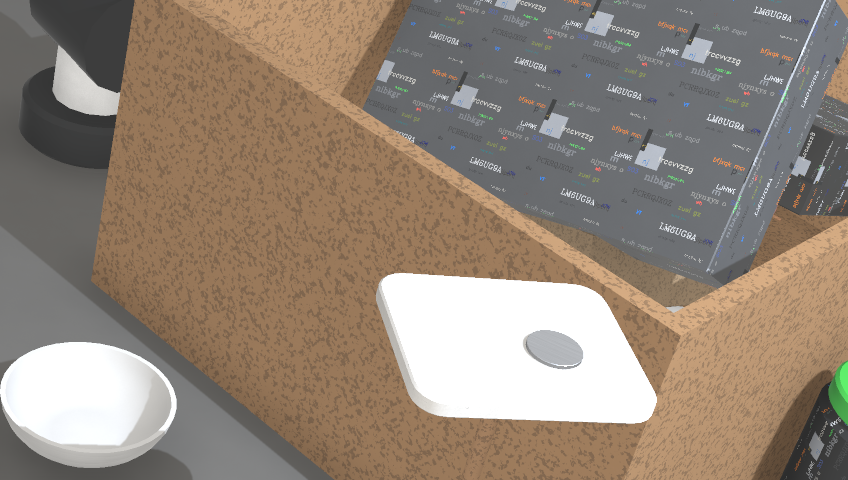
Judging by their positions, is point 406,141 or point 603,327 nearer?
point 603,327

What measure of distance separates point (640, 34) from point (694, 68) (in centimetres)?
4.6

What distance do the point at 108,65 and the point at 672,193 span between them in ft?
1.371

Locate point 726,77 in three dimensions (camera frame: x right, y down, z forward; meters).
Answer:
(0.184, -0.099, 0.981)

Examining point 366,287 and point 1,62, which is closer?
point 366,287

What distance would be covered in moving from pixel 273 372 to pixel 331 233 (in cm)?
11.2

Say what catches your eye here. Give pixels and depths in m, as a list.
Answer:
- bowl [87, 403]: 0.953 m

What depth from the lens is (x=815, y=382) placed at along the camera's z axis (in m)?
0.985

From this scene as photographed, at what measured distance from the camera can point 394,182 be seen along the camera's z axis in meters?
0.857

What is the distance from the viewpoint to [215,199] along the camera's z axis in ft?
3.143

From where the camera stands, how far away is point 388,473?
0.922 m

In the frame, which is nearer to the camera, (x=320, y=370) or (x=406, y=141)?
(x=406, y=141)

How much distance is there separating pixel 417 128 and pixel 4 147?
0.316 m

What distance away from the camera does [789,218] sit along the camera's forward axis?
4.498 feet

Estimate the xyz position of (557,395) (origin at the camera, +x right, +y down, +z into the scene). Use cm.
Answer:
(5.5, 6.4, 66.1)

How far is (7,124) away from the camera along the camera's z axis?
120.4 cm

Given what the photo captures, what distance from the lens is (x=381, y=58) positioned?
1159mm

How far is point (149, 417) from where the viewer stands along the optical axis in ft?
3.095
